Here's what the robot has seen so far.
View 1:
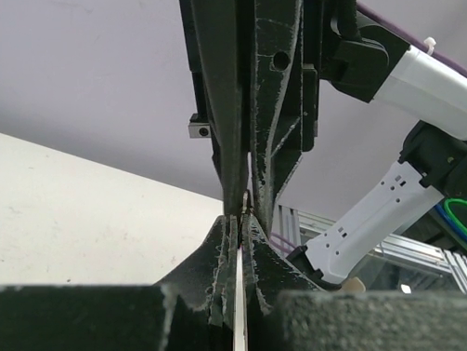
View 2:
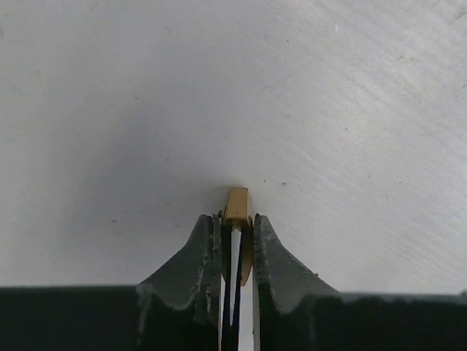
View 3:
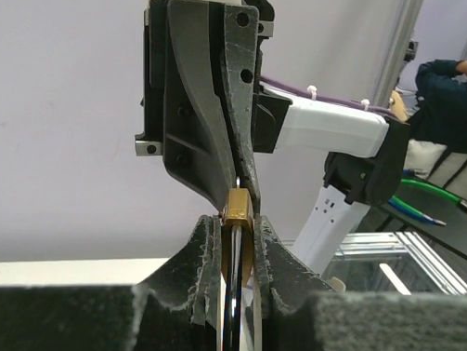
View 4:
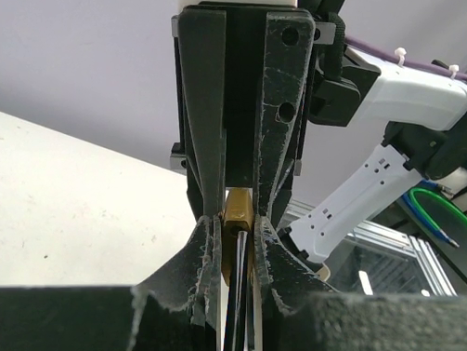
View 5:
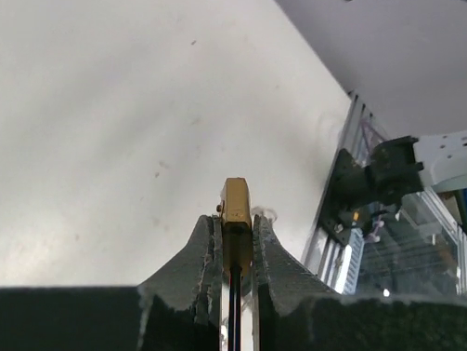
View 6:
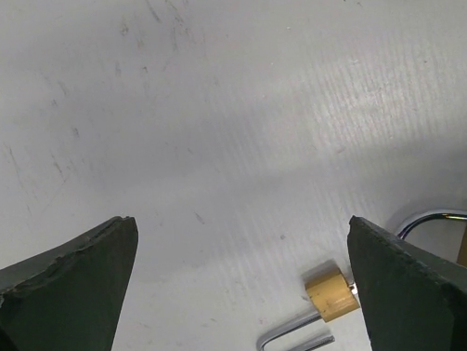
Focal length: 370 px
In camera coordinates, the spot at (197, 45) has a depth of 21.3 centimeters.
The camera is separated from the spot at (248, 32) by 21.0 centimeters.
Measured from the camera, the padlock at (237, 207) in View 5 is 13.5 centimeters away.
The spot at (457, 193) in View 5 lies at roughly 115.0 centimeters from the camera.
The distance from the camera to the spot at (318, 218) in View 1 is 88.8 centimeters.
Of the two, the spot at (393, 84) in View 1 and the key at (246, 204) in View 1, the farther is the spot at (393, 84) in View 1.
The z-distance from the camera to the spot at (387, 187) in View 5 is 55.1 centimeters.
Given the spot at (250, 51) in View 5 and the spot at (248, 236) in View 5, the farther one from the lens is the spot at (250, 51) in View 5.
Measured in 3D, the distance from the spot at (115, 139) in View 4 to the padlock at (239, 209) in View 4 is 72.6 centimeters.
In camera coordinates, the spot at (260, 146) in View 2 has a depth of 14.5 centimeters.
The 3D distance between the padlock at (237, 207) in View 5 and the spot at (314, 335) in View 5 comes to 9.6 centimeters.
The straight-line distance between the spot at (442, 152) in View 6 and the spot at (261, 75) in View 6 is 12.1 centimeters.
